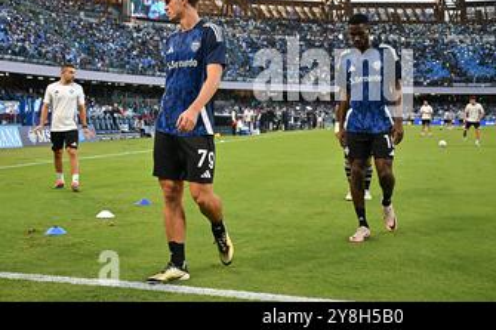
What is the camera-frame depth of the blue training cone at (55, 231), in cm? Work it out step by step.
Opposite edges: (45, 232), (66, 232)
Actual span across the line of sight ≈ 24.0 cm
Span in pixels = 66 - 45 = 21 px
Focal length ≈ 630 px
Distance = focal length × actual span / span in pixels = 630 × 24.0 / 21 = 720.0 cm
